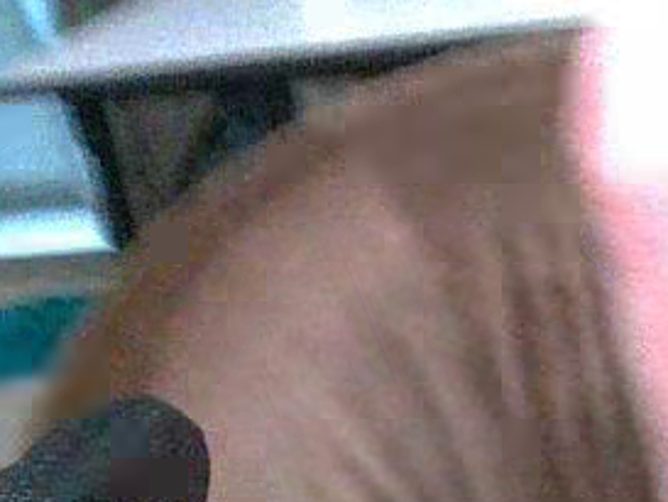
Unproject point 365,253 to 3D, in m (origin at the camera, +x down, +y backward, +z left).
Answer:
(0.002, -0.623, -0.021)

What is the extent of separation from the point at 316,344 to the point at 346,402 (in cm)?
3.9

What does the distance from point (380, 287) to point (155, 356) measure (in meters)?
0.146

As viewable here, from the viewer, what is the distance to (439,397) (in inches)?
24.35

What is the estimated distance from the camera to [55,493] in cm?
7.6

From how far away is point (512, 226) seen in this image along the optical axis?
2.104ft

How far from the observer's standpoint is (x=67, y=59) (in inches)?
37.90

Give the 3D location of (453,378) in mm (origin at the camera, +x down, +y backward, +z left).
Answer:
(80, -623, -76)

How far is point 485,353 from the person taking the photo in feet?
2.062

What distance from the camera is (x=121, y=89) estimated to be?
3.016 feet

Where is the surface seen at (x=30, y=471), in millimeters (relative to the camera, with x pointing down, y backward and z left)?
(17, -80, 24)

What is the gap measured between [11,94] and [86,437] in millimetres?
891

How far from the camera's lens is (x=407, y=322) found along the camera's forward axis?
619mm

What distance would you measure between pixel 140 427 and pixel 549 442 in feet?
1.880

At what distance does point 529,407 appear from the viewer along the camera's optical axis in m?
0.631

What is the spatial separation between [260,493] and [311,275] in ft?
0.449

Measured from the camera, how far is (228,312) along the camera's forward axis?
576 mm
